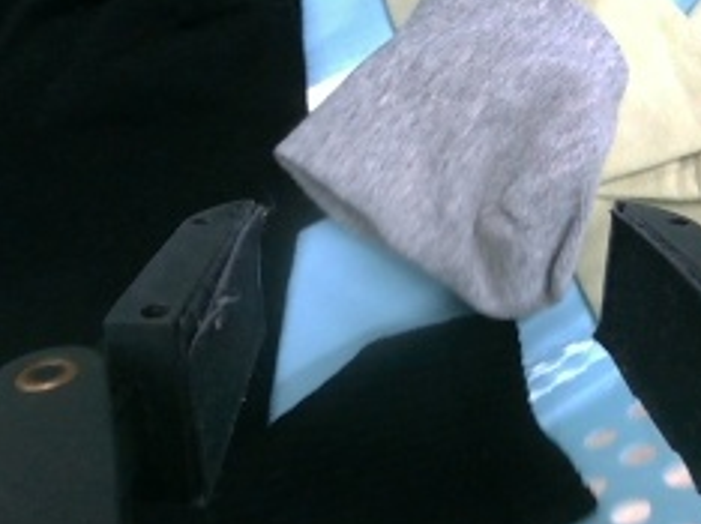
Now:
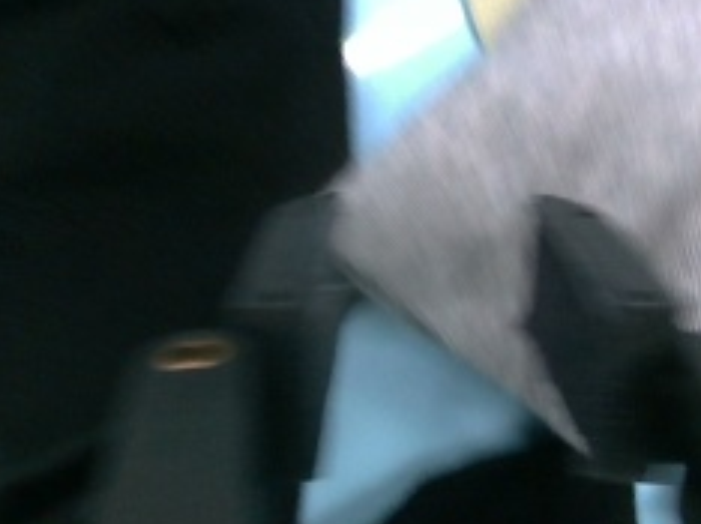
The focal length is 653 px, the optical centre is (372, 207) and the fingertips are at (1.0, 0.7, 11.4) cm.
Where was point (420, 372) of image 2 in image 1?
[367, 258]
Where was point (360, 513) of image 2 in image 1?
[324, 367]
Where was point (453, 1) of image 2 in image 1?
out of view
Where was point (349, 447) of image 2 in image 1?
[310, 320]
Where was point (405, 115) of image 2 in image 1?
[346, 75]
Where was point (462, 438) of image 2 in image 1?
[401, 310]
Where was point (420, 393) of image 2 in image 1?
[368, 275]
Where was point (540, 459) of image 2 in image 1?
[464, 325]
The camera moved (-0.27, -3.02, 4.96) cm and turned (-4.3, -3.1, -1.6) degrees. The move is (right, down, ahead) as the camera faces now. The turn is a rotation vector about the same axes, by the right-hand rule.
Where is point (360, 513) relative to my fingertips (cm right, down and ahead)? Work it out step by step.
In image 1: (324, 367)
Lens distortion: small
Without the rotation = (324, 367) rotated by (4.3, 3.1, 1.6) degrees = (356, 315)
Shift in y = 315 - 513 = -198 px
Pixels from centre = 315 - 207 = 108 px
Depth = (focal length · move down - pixels from centre · move ahead) / shift = (653 · (-3.02) - 108 · 4.96) / (-198) = (-1972.06 - 535.68) / (-198) = -2507.74 / (-198) = 12.7 cm
Right of the camera = (x - centre x) · depth / focal length = (360 - 372) · 12.7 / 653 = -0.2 cm
Down from the camera = (y - centre y) · depth / focal length = (513 - 207) · 12.7 / 653 = 6.0 cm
From the fingertips = (right, down, depth) - fingertips = (-0.2, 6.0, 12.7) - (1.0, 0.7, 11.4) = (-1.2, 5.3, 1.3) cm
Would closing now pinch that exact spot? no
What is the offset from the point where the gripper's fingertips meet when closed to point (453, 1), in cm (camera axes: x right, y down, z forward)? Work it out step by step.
In image 1: out of view, so can't triangulate
Estimated depth ≈ 13.8 cm
Right of the camera = (x - centre x) · depth / focal length = (453 - 372) · 13.8 / 653 = 1.7 cm
Down from the camera = (y - centre y) · depth / focal length = (1 - 207) · 13.8 / 653 = -4.4 cm
From the fingertips = (right, down, depth) - fingertips = (1.7, -4.4, 13.8) - (1.0, 0.7, 11.4) = (0.7, -5.1, 2.4) cm
Would closing now pinch that exact spot? no
